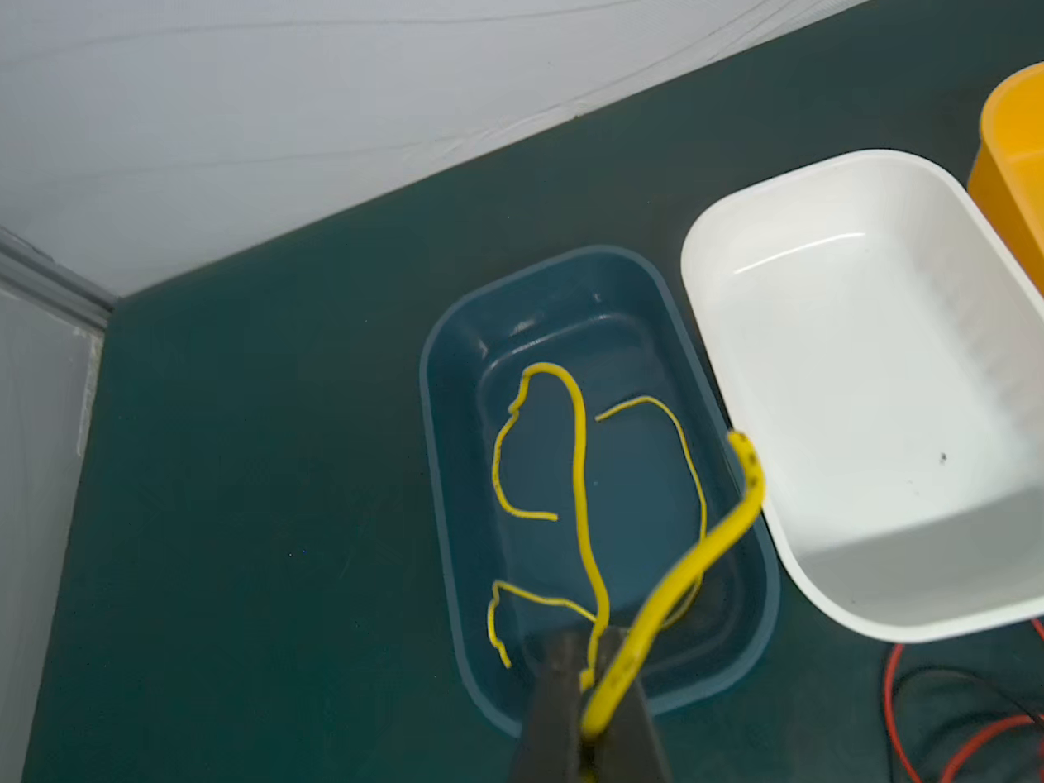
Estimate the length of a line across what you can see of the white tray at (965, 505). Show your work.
Actual size ~ 24.7 cm
Edges: (841, 156), (1007, 623)
Size in the image = sqrt((1007 - 841)**2 + (623 - 156)**2) = 496 px
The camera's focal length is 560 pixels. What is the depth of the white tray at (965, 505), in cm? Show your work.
Depth = focal length * actual size / size in the image = 560 * 24.7 / 496 = 27.9 cm
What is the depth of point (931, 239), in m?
0.343
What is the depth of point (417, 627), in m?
0.358
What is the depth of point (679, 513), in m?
0.342
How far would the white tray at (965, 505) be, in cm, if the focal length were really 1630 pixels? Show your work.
Depth = focal length * actual size / size in the image = 1630 * 24.7 / 496 = 81.2 cm
